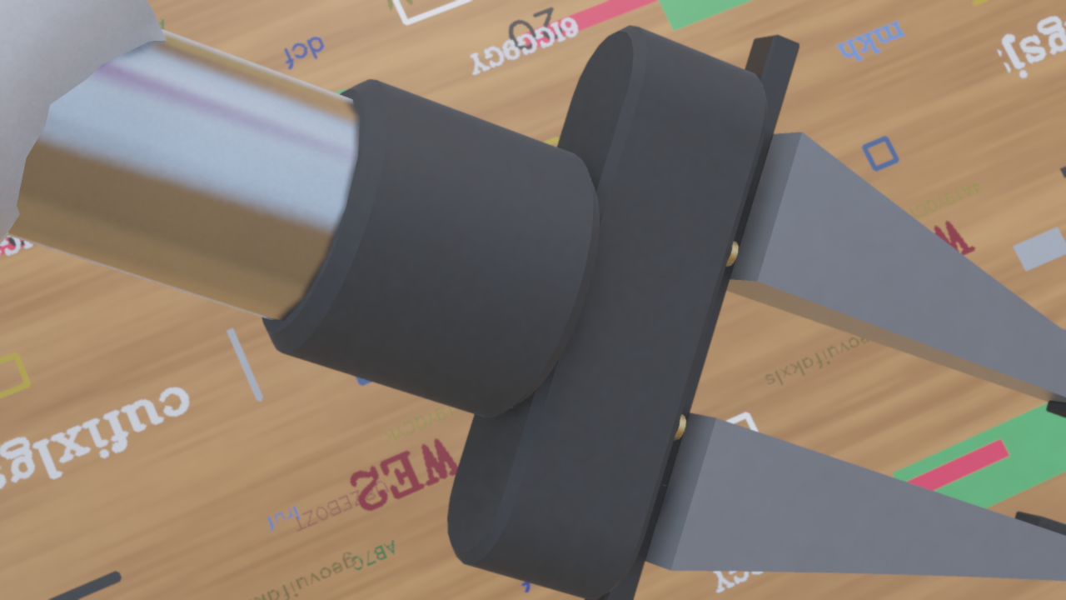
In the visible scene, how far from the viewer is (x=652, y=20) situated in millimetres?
759

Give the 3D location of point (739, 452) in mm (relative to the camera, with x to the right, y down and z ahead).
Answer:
(39, 28, 400)

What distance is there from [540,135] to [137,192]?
399 mm

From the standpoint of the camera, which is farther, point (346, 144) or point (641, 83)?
point (641, 83)

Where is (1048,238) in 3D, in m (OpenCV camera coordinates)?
(0.182, -0.022, 0.755)

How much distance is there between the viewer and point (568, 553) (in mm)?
389

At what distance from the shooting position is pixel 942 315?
418mm

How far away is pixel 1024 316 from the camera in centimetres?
42.7

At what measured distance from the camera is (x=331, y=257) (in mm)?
362

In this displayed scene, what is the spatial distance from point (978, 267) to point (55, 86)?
0.184 metres

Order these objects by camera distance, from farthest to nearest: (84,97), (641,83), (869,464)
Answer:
(869,464)
(641,83)
(84,97)

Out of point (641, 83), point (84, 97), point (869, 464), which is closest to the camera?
point (84, 97)

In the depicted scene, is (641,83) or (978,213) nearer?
(641,83)

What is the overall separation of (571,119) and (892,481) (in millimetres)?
94

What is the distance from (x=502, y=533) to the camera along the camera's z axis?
1.261 ft

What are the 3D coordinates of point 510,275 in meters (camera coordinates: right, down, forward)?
(-0.004, -0.004, 0.369)

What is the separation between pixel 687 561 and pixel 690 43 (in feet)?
1.278

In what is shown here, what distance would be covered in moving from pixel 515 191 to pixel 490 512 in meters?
0.059

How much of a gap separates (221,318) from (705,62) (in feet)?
1.131

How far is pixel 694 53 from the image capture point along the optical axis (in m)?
0.401

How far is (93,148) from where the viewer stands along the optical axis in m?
0.347

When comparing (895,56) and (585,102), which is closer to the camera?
(585,102)

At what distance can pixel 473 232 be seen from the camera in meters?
0.367
